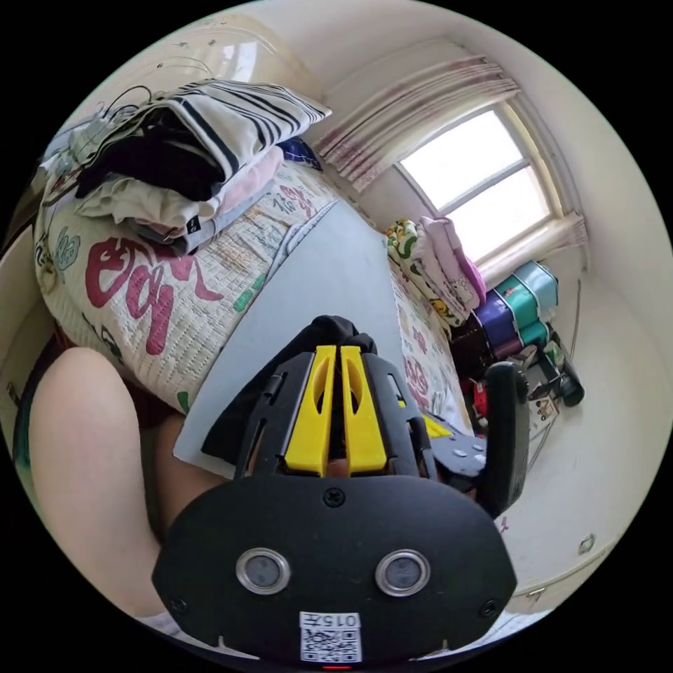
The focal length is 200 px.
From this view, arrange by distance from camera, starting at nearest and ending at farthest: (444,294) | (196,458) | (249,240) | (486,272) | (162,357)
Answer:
(196,458), (162,357), (249,240), (444,294), (486,272)

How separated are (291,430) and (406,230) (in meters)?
1.755

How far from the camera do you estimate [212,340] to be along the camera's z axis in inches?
10.08

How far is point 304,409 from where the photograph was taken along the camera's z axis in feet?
0.258

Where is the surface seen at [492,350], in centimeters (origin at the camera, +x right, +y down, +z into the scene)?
(185.9, 9.2, 195.8)

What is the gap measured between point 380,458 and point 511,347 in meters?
2.676

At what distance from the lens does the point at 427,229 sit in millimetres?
1355

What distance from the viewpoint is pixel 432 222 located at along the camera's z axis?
1.314 meters

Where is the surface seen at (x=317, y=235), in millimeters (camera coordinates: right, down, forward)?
(-78, -390, 660)

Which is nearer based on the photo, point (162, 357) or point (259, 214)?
point (162, 357)

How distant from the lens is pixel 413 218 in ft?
5.916

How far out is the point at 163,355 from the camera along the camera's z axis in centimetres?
20.1

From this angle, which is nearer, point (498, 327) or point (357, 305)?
point (357, 305)

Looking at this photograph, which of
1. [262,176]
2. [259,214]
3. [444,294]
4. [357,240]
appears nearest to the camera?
[262,176]

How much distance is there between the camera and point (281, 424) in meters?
0.071

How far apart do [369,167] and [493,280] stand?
6.111 feet

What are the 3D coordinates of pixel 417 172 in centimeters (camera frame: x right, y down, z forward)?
(86.8, -187.4, 157.9)

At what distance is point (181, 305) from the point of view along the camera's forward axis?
0.236m

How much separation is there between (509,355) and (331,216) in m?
2.438

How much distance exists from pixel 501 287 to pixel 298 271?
2516mm

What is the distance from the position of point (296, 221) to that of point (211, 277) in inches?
19.31

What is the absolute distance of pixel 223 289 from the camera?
1.041 feet

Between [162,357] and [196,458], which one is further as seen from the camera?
[162,357]
